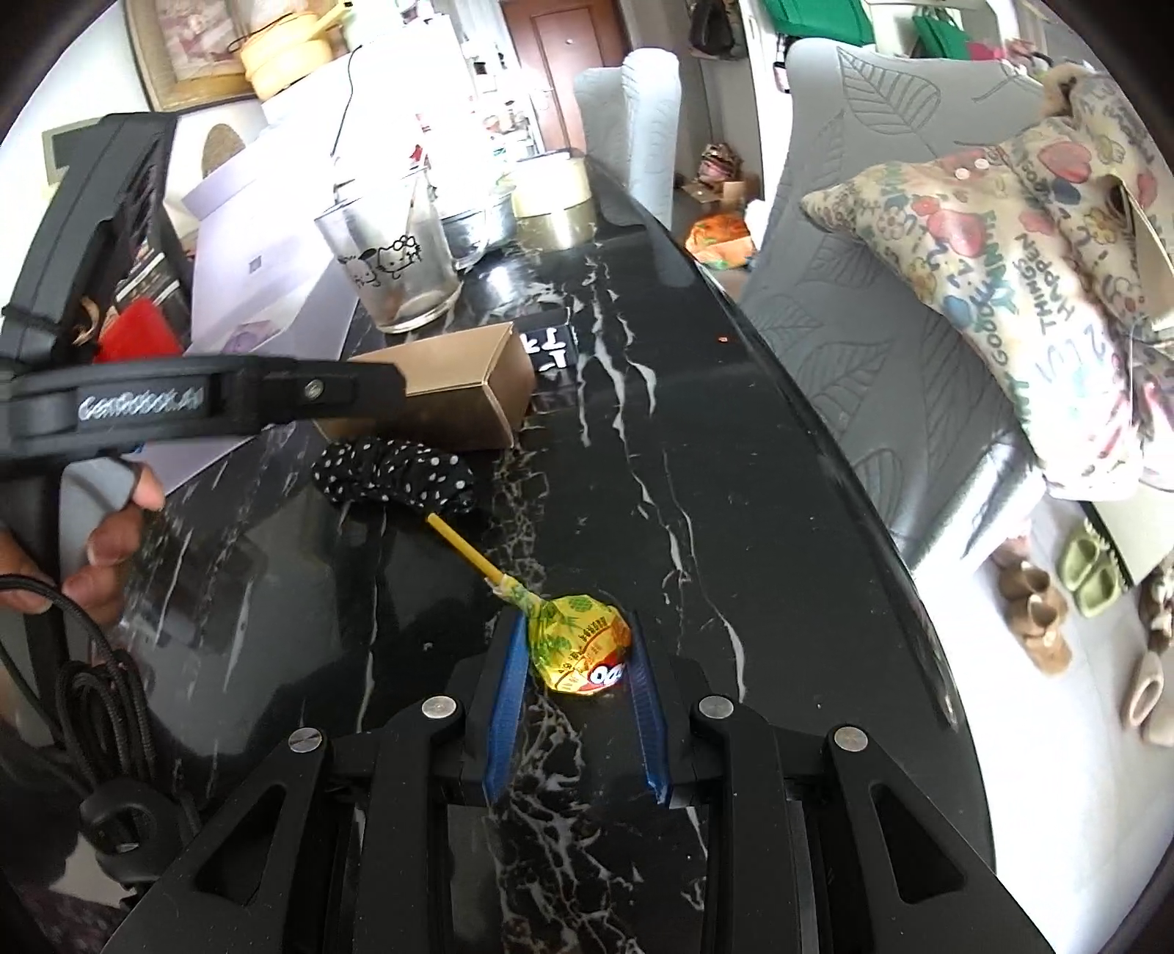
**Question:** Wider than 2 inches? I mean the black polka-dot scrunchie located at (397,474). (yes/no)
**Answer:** No

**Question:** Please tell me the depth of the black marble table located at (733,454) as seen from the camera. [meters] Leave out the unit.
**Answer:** 0.164

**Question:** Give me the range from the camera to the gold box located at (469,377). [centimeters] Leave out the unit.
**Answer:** 16.5

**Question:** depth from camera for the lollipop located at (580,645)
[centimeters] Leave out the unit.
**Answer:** 10.6

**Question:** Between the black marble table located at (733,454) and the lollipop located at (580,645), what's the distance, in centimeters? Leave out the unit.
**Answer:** 9.8

